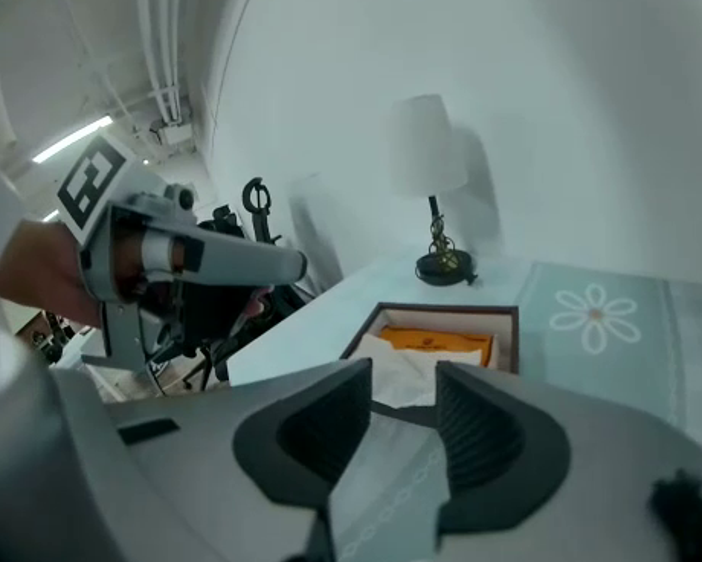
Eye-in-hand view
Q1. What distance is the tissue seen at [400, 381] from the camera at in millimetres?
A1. Somewhere near 218 mm.

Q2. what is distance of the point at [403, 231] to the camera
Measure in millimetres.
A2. It's roughly 725 mm from the lens.

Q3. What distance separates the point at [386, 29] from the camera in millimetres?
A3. Roughly 365 mm from the viewpoint.

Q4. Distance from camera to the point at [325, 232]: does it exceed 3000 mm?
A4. no

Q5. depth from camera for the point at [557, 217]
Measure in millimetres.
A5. Depth: 325 mm.

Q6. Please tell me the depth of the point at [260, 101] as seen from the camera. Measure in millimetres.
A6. About 1094 mm from the camera.

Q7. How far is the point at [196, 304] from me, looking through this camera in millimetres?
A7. Approximately 162 mm.

